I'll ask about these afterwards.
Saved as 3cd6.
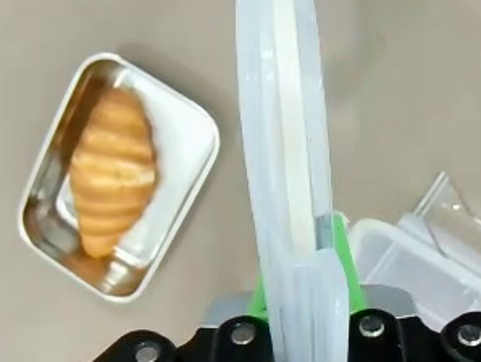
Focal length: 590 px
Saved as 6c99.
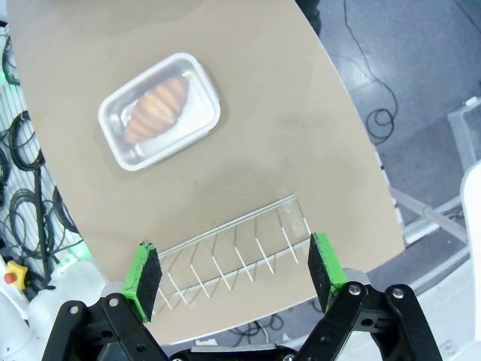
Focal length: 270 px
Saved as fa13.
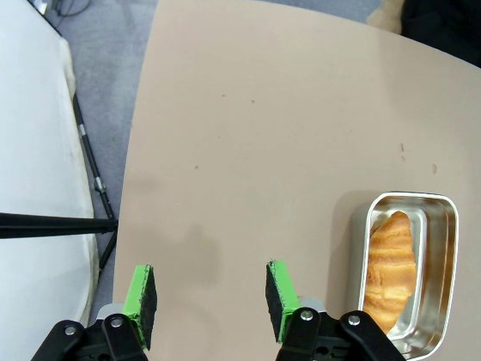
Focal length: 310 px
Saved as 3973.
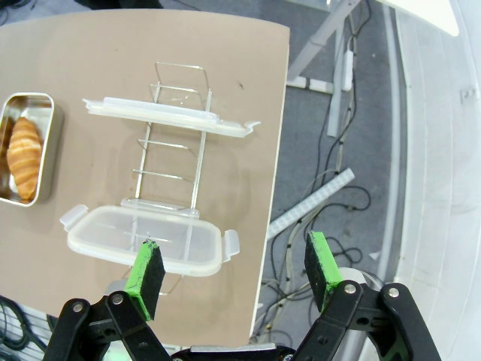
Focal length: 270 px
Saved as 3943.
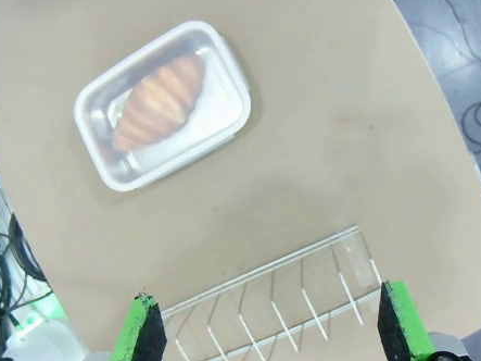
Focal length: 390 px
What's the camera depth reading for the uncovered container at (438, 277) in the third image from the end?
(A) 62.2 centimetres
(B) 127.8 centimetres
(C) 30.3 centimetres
(C) 30.3 centimetres
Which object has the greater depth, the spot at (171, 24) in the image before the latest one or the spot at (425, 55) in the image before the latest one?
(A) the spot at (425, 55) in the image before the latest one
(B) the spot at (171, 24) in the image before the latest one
(A) the spot at (425, 55) in the image before the latest one
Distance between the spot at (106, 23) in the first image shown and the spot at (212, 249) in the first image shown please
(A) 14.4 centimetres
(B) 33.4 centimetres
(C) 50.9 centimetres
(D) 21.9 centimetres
(D) 21.9 centimetres
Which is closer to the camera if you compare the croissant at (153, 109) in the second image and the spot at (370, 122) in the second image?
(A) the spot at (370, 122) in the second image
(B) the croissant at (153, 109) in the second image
(B) the croissant at (153, 109) in the second image
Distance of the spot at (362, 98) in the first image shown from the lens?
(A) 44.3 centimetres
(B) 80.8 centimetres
(A) 44.3 centimetres
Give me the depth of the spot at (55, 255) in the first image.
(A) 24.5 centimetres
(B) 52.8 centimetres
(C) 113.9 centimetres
(B) 52.8 centimetres
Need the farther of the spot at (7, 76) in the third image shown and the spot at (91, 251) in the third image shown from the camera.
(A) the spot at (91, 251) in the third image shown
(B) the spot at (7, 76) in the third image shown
(A) the spot at (91, 251) in the third image shown
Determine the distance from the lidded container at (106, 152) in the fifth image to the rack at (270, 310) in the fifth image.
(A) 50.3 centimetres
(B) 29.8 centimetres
(B) 29.8 centimetres
